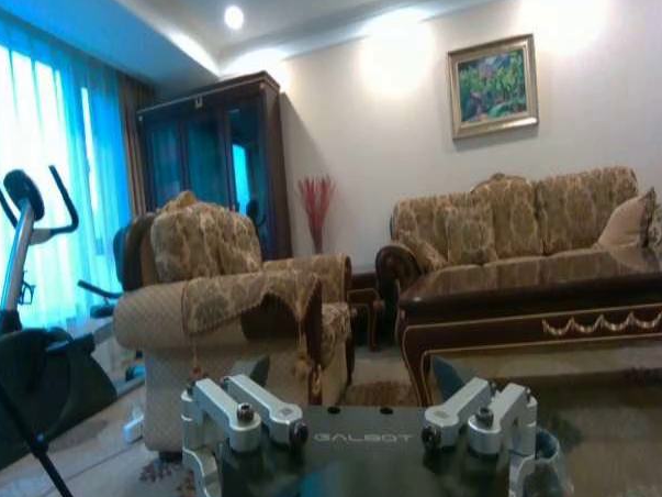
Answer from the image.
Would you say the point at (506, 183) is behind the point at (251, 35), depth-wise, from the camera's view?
no
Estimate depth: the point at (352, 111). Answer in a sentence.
It's 3.7 metres away.
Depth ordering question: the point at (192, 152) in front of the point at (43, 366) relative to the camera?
no
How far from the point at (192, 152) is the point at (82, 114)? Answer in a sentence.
The distance is about 1.0 metres.
